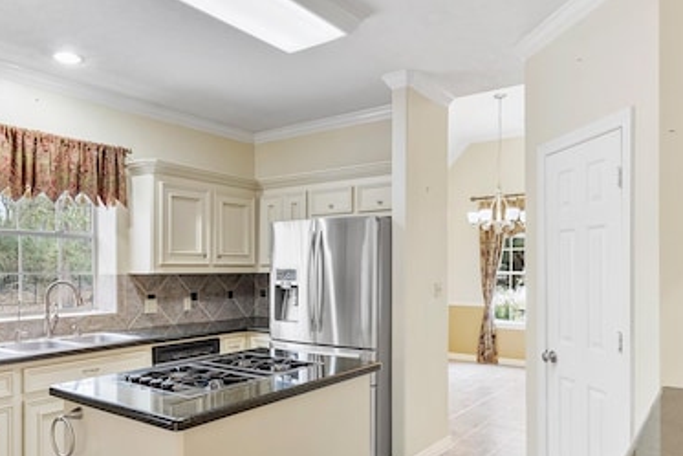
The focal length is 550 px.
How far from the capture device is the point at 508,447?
172 inches

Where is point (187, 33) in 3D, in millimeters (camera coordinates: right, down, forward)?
(-883, -1094, 3158)

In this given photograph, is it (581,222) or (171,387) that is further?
(581,222)

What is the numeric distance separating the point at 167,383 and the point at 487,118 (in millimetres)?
5860

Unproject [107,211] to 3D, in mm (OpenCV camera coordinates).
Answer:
(-1812, -122, 4123)

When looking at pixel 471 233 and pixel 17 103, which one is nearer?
pixel 17 103

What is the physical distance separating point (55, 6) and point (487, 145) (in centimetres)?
671

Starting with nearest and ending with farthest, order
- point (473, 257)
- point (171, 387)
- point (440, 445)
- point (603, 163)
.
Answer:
1. point (171, 387)
2. point (603, 163)
3. point (440, 445)
4. point (473, 257)

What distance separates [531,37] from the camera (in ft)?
10.9

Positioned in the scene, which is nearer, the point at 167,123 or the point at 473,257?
the point at 167,123

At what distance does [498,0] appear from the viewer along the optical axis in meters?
2.94

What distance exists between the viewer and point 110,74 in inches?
147

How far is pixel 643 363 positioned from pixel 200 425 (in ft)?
6.20

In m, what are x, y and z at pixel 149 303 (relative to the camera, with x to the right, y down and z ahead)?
(-1.57, 0.62, 4.33)

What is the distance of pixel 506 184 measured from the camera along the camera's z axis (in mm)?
8240

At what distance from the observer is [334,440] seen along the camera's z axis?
8.08 ft

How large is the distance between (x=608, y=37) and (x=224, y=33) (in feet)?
6.48

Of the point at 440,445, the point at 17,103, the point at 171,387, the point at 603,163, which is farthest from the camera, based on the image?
the point at 440,445

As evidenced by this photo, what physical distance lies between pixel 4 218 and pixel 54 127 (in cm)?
71

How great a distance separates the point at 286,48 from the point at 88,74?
1547mm

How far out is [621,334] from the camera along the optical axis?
2574 mm

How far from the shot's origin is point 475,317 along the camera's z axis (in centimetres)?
839

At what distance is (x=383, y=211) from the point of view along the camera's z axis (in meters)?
4.37
